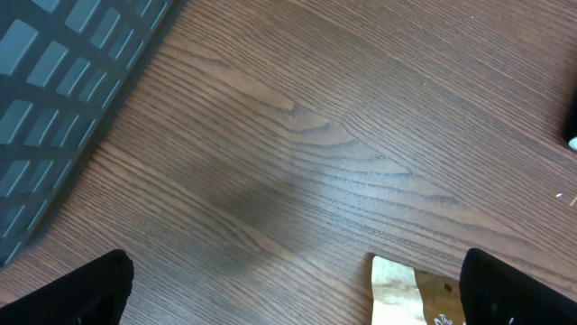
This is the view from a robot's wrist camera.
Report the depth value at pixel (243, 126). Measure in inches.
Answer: 11.0 in.
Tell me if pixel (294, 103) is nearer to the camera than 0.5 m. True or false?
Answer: True.
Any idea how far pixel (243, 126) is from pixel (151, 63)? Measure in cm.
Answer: 10.7 cm.
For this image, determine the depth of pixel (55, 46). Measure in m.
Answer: 0.164 m.
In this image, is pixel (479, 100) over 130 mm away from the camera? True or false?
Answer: True.
